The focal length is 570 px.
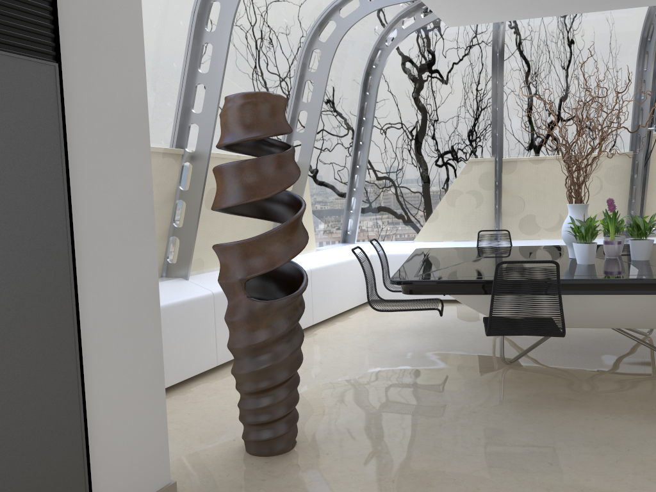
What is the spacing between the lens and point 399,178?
724 cm

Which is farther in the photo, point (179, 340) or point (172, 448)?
point (179, 340)

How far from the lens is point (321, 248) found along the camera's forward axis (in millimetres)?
6922

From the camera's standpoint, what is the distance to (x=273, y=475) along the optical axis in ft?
8.80

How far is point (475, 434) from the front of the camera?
3.07 meters

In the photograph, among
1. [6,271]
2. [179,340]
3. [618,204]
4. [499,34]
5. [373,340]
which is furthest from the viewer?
[618,204]

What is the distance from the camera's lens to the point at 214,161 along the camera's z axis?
468 cm

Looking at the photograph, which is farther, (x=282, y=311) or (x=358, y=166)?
(x=358, y=166)

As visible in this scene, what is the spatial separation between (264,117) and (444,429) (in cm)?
193

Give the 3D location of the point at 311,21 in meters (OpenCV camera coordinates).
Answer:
(-0.15, -2.10, 5.32)

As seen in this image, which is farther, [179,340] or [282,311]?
[179,340]

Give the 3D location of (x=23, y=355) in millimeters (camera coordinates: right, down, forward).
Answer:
(-1016, 364, 1894)

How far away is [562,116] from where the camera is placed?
659 centimetres

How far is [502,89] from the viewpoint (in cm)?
659

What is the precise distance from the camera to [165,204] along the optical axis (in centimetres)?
432

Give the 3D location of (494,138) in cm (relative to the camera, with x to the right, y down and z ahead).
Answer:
(200, -129, 680)

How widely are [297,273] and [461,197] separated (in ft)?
14.8

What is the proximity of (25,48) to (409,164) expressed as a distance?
5.63 metres

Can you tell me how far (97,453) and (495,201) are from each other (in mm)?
5881

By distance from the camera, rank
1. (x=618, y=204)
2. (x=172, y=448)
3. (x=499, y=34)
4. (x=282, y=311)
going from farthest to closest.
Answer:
(x=618, y=204) > (x=499, y=34) > (x=172, y=448) > (x=282, y=311)

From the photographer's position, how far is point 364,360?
180 inches

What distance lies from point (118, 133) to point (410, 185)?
5327 mm

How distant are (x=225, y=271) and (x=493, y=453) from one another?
161 centimetres
